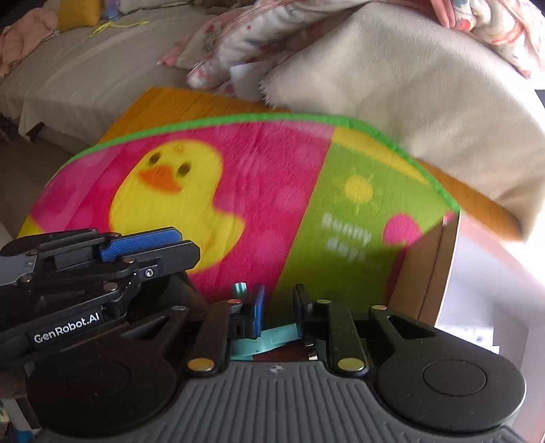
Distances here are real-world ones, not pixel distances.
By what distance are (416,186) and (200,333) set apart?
22.5 centimetres

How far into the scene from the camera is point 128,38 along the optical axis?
1.537 ft

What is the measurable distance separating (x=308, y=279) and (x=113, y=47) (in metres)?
0.776

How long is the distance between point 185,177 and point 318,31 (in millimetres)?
210

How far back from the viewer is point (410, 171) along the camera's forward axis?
0.727 feet

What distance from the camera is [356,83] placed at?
0.653ft

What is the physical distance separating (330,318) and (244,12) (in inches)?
12.56

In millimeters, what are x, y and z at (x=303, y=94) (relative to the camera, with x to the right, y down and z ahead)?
(26, -127, 215)

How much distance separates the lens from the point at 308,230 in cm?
18.9

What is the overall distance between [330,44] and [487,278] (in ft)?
0.758

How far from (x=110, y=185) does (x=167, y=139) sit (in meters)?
0.070

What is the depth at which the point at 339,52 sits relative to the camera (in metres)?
0.172

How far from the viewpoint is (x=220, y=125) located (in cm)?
22.7

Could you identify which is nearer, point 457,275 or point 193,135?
point 457,275

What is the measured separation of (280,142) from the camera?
0.725 ft

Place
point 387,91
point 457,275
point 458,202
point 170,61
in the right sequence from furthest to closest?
point 170,61, point 458,202, point 387,91, point 457,275

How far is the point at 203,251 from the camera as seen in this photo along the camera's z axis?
0.585 ft

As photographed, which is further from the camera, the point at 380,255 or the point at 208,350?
the point at 380,255

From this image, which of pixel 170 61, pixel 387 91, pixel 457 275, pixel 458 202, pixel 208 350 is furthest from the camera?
pixel 170 61

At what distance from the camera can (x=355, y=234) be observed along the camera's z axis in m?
0.190

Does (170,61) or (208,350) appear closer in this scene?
(208,350)

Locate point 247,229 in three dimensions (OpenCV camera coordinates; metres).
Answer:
(-0.021, -0.001, 0.187)

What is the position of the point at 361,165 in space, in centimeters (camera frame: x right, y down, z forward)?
(7.8, -5.9, 21.7)
